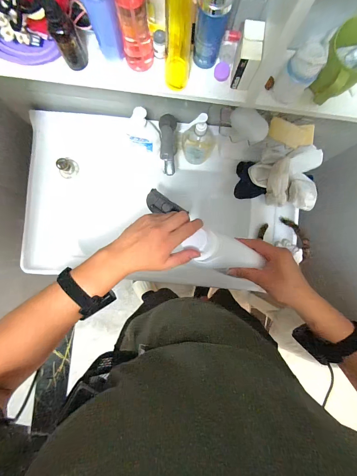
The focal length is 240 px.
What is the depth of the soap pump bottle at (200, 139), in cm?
66.3
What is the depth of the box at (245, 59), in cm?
37.2
